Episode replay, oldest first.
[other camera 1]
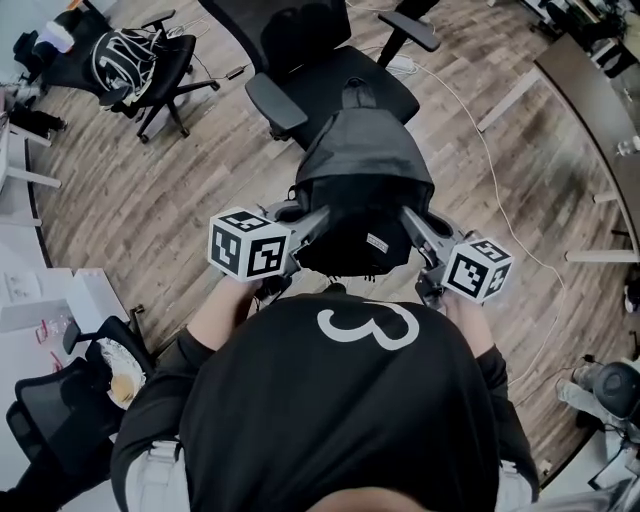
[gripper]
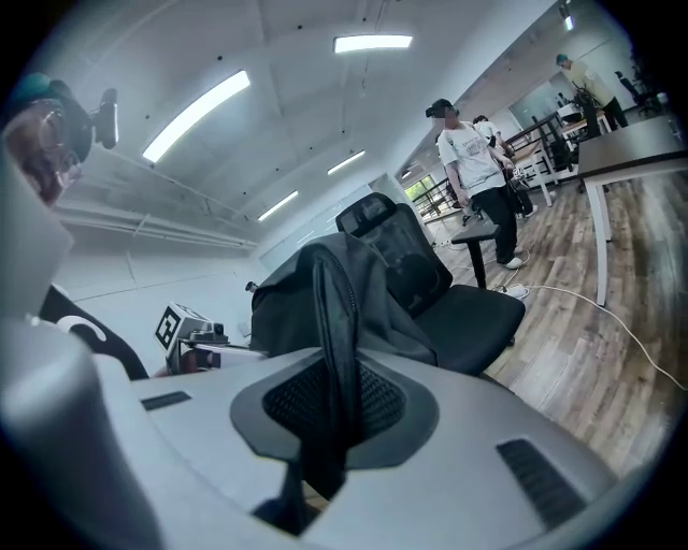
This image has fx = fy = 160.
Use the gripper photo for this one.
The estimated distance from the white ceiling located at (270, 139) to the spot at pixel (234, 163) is 2.8 feet.
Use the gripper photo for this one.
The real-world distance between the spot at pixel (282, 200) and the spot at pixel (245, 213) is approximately 4.2 feet.
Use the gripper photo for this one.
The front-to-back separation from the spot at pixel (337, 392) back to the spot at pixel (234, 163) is 8.0 feet.
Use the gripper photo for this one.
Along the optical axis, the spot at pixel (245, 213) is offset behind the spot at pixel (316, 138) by 1.8 feet.
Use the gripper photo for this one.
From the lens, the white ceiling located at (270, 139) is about 8.5 feet away.
